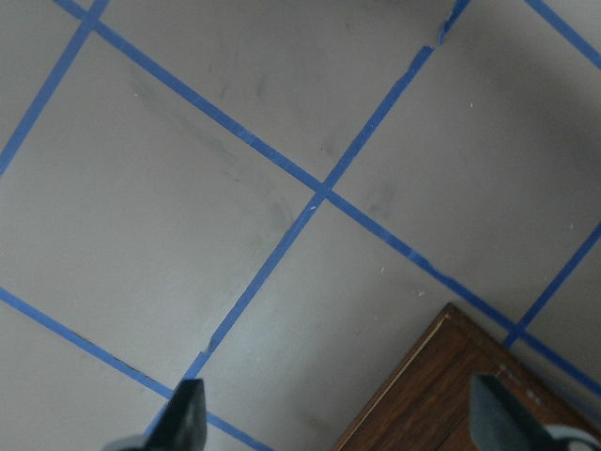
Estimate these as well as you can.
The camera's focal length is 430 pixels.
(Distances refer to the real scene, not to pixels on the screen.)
What's the spatial distance between the point at column 543, row 289 and the point at column 508, row 152? Answer: roughly 13.9 centimeters
Where along the depth axis is the point at column 263, row 178, counting from the camera? Answer: roughly 38.3 centimeters
What depth does the camera see the point at column 564, row 196 at? Answer: roughly 40.5 centimeters
I want to know how far the point at column 409, row 381 is from the point at column 252, row 369. Answer: roughly 14.7 centimeters
Could you check if the point at column 49, row 257 is closer to the camera than 90 centimeters? Answer: yes
distance from camera to the point at column 252, row 369? Answer: roughly 41.6 centimeters
In this picture, how far from the camera is the point at column 409, row 381? Answer: roughly 39.1 centimeters
